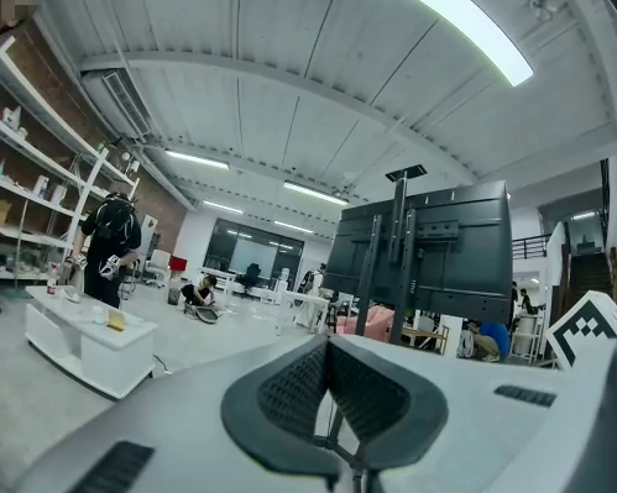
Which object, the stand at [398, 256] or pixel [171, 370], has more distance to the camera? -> pixel [171, 370]
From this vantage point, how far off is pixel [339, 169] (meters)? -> 2.97
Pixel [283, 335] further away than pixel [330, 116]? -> yep
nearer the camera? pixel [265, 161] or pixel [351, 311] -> pixel [265, 161]
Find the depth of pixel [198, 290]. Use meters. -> 3.18
